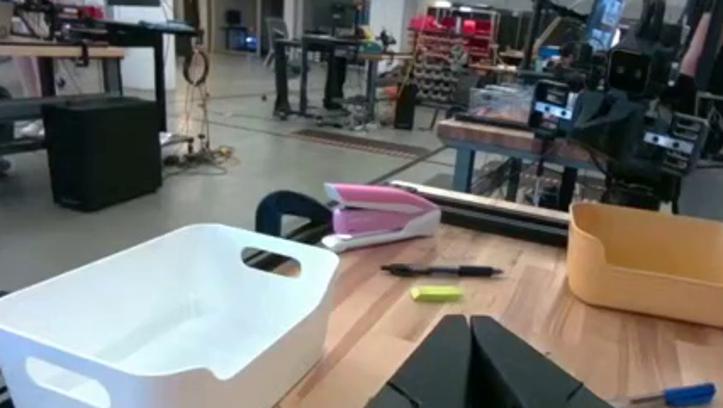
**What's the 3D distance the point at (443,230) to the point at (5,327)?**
I get 548 millimeters.

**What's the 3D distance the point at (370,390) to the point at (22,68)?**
I get 3945 millimeters.

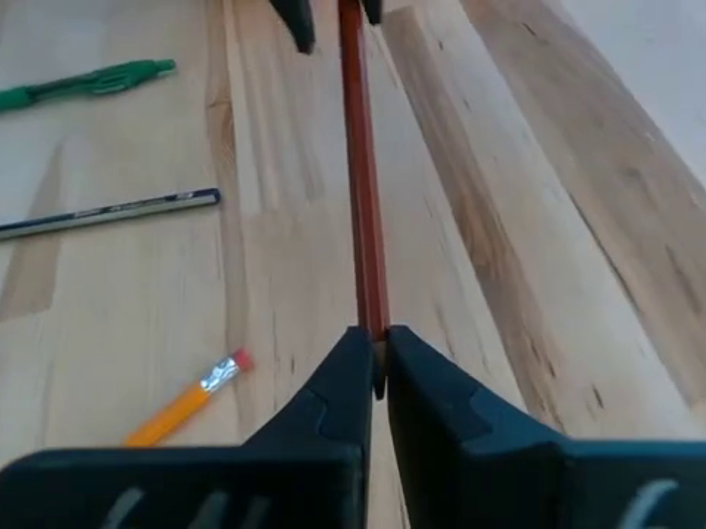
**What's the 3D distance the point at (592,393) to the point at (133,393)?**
I get 162 millimeters.

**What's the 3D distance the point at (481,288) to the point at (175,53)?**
I get 235 millimeters.

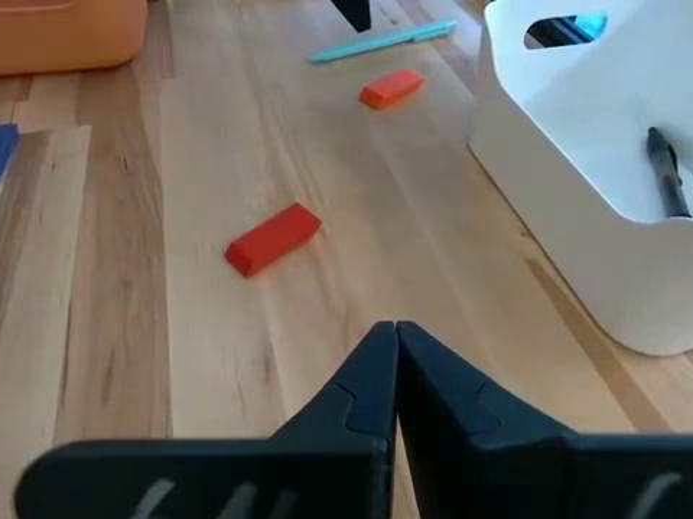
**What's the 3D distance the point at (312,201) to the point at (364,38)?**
I get 208 millimeters.

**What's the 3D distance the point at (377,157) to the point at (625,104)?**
I get 176 millimeters.

